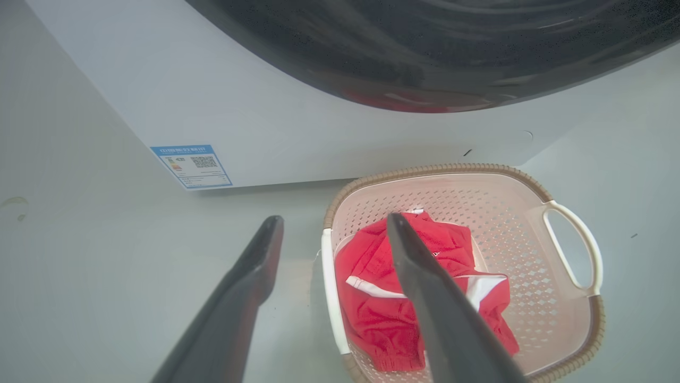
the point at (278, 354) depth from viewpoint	342 millimetres
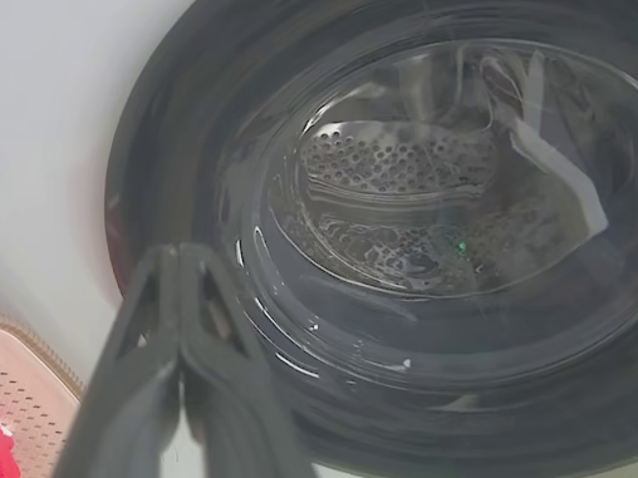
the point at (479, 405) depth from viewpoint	502 millimetres
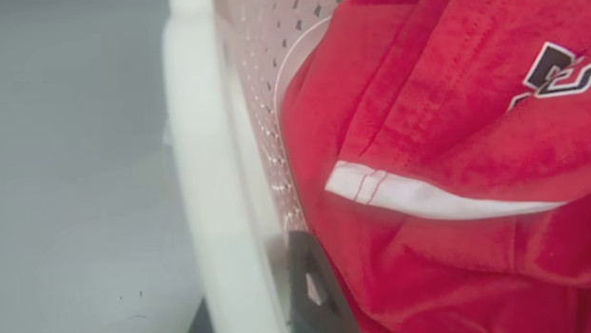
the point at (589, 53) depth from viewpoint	162 millimetres
